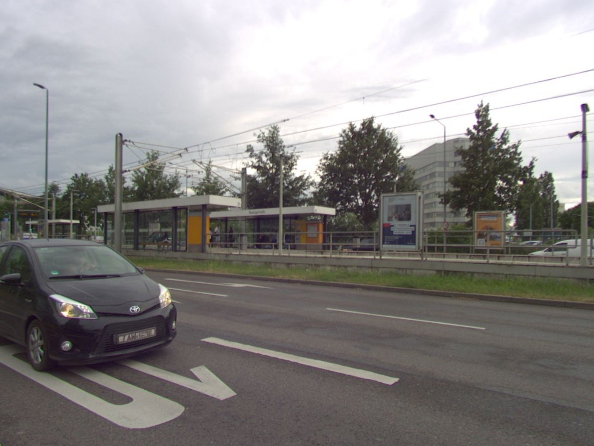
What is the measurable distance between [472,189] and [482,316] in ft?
106

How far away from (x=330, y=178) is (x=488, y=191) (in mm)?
13570

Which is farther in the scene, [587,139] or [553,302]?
[587,139]

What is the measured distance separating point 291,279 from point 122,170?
14.8 metres

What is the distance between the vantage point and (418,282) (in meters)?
11.8

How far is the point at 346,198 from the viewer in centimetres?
4134

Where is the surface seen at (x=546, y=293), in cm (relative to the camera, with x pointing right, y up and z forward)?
(568, -157, 1026)

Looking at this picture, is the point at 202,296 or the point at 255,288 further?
the point at 255,288

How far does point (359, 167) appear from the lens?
3858 centimetres

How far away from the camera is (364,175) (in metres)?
39.7

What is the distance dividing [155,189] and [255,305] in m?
53.5

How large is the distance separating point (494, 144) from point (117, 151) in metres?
28.4

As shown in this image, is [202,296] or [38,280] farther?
[202,296]

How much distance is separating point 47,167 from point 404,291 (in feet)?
86.0

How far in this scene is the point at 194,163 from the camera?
3217cm

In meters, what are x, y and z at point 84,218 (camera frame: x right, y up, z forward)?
(-39.08, 0.86, 76.21)

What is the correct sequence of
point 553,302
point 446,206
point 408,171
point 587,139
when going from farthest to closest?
point 408,171, point 446,206, point 587,139, point 553,302

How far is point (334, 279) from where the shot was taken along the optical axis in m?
13.5

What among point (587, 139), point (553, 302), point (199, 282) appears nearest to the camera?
point (553, 302)

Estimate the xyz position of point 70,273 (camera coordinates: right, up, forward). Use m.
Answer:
(-3.49, -0.75, 6.35)

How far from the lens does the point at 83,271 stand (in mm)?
6563

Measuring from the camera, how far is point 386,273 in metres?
14.4

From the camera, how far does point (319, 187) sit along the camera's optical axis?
44.1 metres
